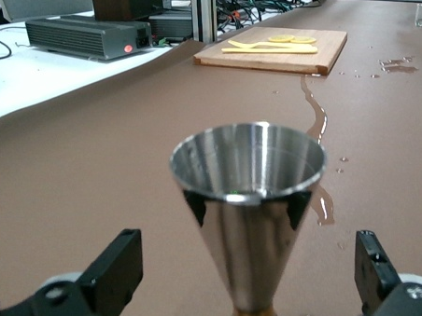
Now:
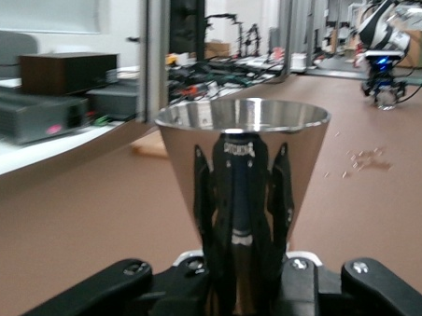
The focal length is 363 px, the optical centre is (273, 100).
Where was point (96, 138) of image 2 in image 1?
[162, 55]
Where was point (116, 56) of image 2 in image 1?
out of view
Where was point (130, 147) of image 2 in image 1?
[192, 59]
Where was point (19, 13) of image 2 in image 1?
out of view
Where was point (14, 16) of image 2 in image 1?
out of view
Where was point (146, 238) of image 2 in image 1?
[217, 114]
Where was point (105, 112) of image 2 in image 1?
[164, 35]
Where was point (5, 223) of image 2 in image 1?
[118, 106]
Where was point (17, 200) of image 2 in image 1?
[120, 94]
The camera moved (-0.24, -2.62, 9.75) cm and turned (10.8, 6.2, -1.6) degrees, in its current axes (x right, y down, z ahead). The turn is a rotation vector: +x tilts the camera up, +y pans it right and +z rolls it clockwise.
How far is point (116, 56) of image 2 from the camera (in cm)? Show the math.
Match in image 1: out of view, so can't triangulate
Estimated depth ≈ 83.4 cm
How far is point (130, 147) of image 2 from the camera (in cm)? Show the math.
Match in image 1: (192, 59)
Lens distortion: small
Corrected for the turn = (192, 59) rotated by (-10.8, -6.2, 1.6) degrees = (150, 125)
Disparity in y = 125 - 147 = -22 px
Pixels from centre = 125 - 100 = 25 px
Depth = (focal length · move down - pixels from centre · move ahead) / disparity = (363 · (-2.62) - 25 · 9.75) / (-22) = (-951.06 - 243.75) / (-22) = -1194.81 / (-22) = 54.3 cm
